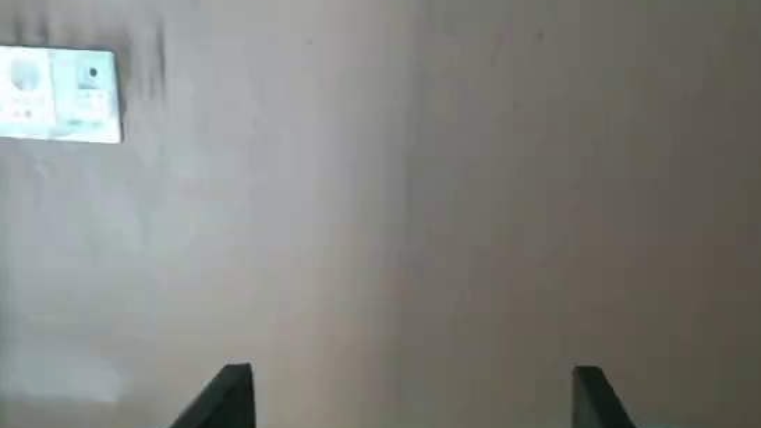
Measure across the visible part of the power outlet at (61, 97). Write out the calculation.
True span ~ 10.3 cm
Edge pixels: (61, 48), (61, 141)
Span in pixels = 141 - 48 = 93 px
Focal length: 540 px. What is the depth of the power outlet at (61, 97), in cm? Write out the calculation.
Depth = focal length * true span / span in pixels = 540 * 10.3 / 93 = 59.8 cm
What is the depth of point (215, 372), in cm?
65.8
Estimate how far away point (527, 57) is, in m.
0.552
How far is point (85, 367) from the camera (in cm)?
66.9
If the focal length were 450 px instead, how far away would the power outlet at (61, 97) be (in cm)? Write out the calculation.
Depth = focal length * true span / span in pixels = 450 * 10.3 / 93 = 49.8 cm
